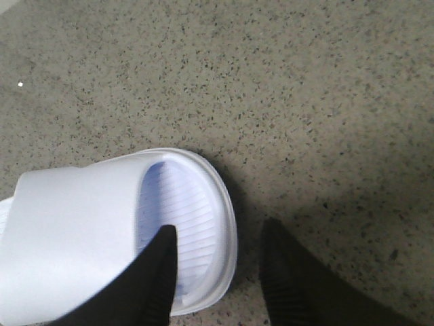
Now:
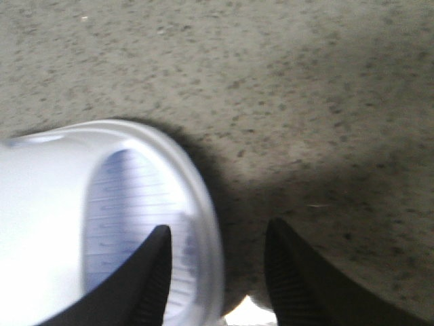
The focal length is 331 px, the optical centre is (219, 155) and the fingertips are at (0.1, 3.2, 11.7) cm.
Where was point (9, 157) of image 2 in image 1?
[78, 174]
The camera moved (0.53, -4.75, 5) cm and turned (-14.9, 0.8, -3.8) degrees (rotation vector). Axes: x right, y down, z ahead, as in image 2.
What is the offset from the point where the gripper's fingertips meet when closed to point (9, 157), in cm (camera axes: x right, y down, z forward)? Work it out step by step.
Match in image 1: (78, 174)
Lens distortion: small
Corrected for the turn = (78, 174) rotated by (14.9, -0.8, 3.8) degrees = (71, 77)
Shift in y = 77 − 157 = -80 px
Pixels from centre = 77 − 155 = -78 px
Depth = (focal length × move down − pixels from centre × move ahead) / shift = (331 × (-4.75) − (-78) × 5) / (-80) = (-1572.25 − (-390)) / (-80) = -1182.25 / (-80) = 14.8 cm
Right of the camera = (x − centre x) × depth / focal length = (9 − 219) × 14.8 / 331 = -9.4 cm
Down from the camera = (y − centre y) × depth / focal length = (157 − 155) × 14.8 / 331 = 0.1 cm
From the fingertips = (right, down, depth) − fingertips = (-9.4, 0.1, 14.8) − (0.1, 3.2, 11.7) = (-9.5, -3.1, 3.1) cm
Between the fingers? no
